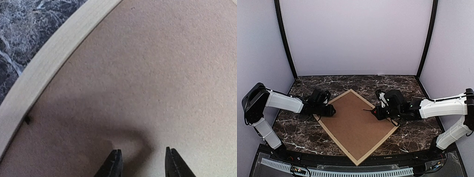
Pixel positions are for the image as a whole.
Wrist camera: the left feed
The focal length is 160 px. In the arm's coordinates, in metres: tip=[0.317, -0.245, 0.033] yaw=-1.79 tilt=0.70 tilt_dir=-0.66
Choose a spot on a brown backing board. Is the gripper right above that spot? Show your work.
Brown backing board: at (181, 76)
Where the gripper would land: (139, 151)
Error right in the image ~ 0.037 m
Error up in the image ~ 0.055 m
Image right, in the arm's axes = (cos(yaw), sin(yaw)) = (cos(-1.79), sin(-1.79)) = (-0.217, -0.976)
Image up, in the arm's axes = (-sin(yaw), cos(yaw)) = (0.976, -0.217)
Move = error right * image right + error up * image up = 0.037 * (-0.217, -0.976) + 0.055 * (0.976, -0.217) = (0.046, -0.048) m
Goal = tip + move = (0.317, -0.245) + (0.046, -0.048) = (0.363, -0.293) m
Length of the move = sqrt(0.046**2 + (-0.048)**2) = 0.066 m
Lined up (within 0.02 m)? 0.066 >= 0.02, so no
